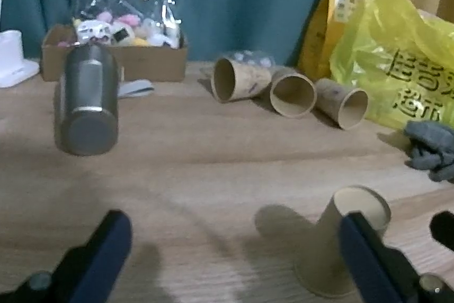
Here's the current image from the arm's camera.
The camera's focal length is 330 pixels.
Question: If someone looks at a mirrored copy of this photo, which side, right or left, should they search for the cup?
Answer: left

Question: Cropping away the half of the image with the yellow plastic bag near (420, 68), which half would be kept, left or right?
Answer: left

